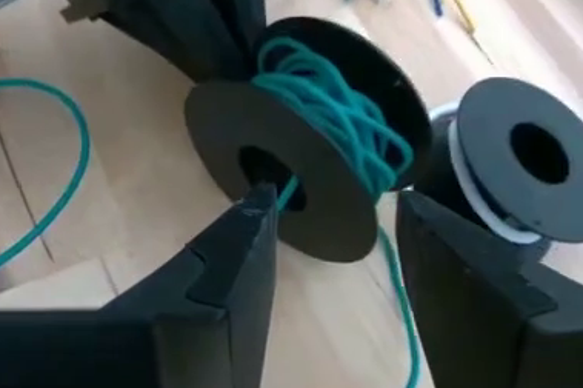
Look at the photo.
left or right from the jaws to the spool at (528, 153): right
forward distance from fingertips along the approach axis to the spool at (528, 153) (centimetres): 7.8
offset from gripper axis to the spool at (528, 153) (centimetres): 7.9 to the right, 2.2 down
